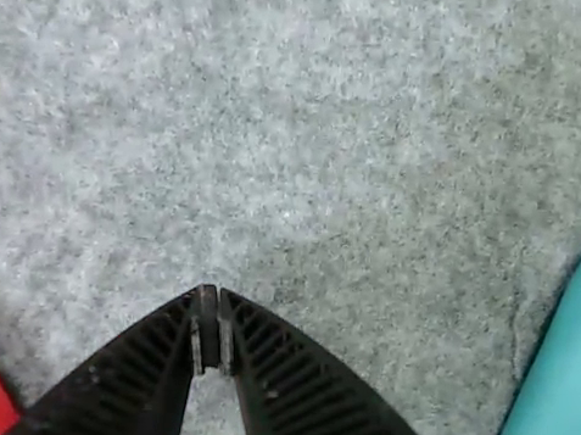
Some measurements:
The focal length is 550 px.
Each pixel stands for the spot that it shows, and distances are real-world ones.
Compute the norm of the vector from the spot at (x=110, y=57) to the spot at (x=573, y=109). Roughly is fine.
Around 126 millimetres, point to point.
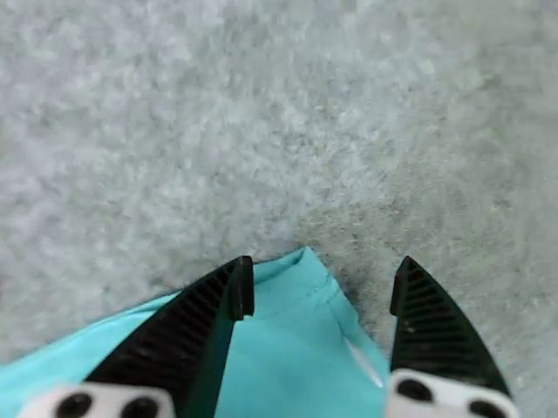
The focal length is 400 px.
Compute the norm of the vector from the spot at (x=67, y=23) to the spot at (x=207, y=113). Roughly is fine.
Around 48 millimetres, point to point.
